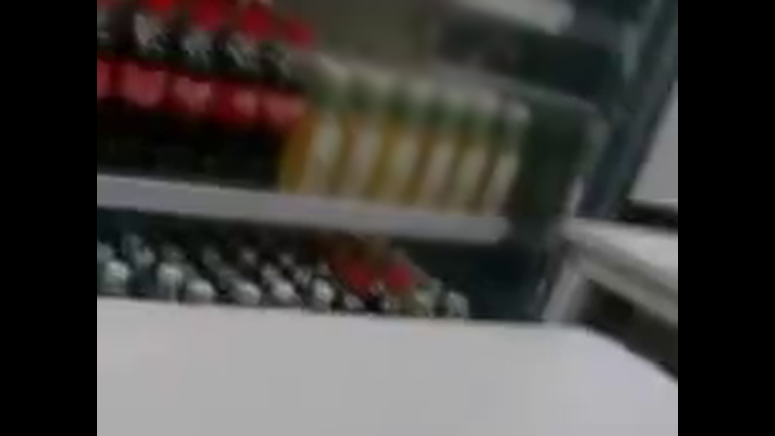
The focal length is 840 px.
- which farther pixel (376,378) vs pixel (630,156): pixel (630,156)
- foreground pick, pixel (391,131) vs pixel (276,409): pixel (276,409)
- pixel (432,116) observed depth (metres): 1.35
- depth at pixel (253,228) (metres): 1.45
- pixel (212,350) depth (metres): 0.52
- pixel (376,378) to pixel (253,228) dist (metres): 0.91
